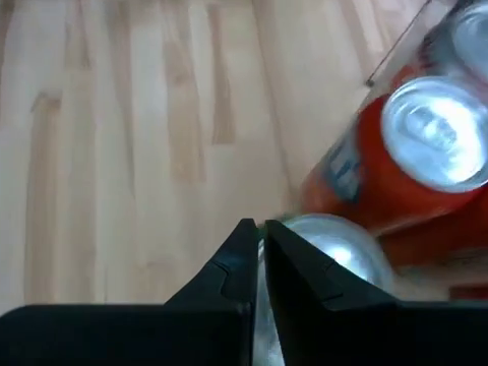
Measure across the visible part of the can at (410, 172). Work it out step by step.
Physical size ≈ 5.8 cm
Edge pixels: (357, 119), (449, 211)
Size in the image = √((449 − 357)² + (211 − 119)²) = 130 px
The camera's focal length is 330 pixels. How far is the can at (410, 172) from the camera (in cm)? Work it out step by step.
Distance = focal length × physical size / size in the image = 330 × 5.8 / 130 = 14.7 cm
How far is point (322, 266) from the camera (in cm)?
7.3
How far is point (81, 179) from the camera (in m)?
0.396
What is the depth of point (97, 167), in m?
0.402
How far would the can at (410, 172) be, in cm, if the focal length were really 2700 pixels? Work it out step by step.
Distance = focal length × physical size / size in the image = 2700 × 5.8 / 130 = 120.5 cm
